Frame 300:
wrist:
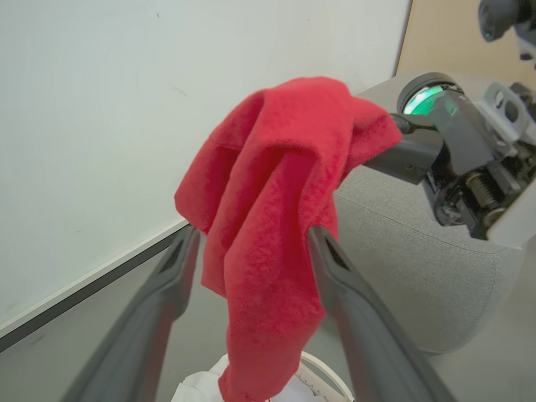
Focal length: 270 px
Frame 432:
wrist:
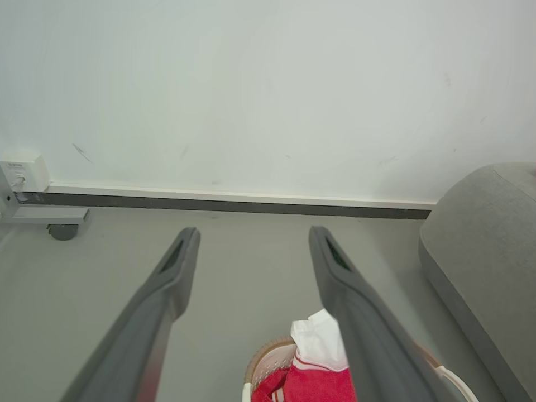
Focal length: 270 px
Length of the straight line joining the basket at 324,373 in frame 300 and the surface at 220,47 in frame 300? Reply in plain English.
My estimate is 77.5 centimeters.
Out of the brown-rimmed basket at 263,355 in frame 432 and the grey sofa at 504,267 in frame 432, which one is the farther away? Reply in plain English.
I'd go with the grey sofa.
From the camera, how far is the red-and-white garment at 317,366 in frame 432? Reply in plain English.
About 38.4 centimeters from the camera.
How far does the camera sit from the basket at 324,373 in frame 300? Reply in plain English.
42.3 centimeters, roughly.
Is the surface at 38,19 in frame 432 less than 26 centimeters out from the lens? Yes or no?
no
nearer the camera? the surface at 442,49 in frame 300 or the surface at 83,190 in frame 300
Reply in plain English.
That's the surface at 83,190 in frame 300.
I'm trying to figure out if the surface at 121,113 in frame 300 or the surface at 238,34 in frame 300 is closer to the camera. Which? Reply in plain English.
Pretty sure it's the surface at 121,113 in frame 300.
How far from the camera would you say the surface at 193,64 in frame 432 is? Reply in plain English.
The surface at 193,64 in frame 432 sits about 59.0 centimeters away.
